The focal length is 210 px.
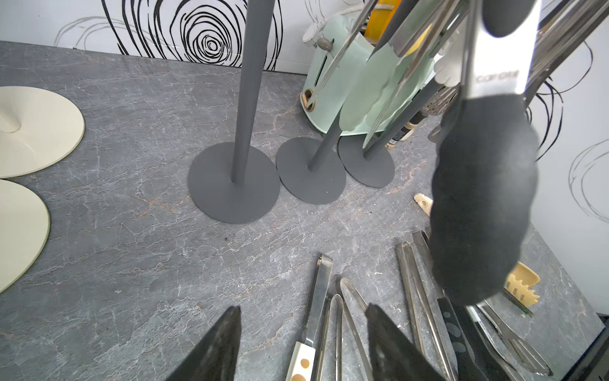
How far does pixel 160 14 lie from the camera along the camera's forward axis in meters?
0.382

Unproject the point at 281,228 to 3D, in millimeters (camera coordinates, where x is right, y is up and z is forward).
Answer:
(-32, -52, 332)

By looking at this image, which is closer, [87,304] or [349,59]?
[87,304]

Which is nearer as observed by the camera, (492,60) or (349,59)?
(492,60)

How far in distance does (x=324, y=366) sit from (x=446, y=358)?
0.632ft

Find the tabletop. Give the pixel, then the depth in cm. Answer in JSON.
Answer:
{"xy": [131, 230], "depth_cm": 26.6}

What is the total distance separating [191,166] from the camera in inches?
12.89

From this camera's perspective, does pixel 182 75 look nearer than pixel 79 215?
No

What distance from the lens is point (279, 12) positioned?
0.442 m

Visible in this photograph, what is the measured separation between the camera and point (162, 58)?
17.02 inches

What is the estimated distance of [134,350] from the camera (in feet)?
0.720

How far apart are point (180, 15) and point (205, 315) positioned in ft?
1.569

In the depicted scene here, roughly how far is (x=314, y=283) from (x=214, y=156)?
0.243m

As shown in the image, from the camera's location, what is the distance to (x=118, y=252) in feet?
0.828

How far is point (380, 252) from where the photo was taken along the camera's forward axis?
1.219ft

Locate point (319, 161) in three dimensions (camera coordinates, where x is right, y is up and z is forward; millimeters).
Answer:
(30, 51, 374)

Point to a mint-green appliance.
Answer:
(329, 112)

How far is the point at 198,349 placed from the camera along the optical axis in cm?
6.8

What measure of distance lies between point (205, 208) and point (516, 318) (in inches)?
23.28
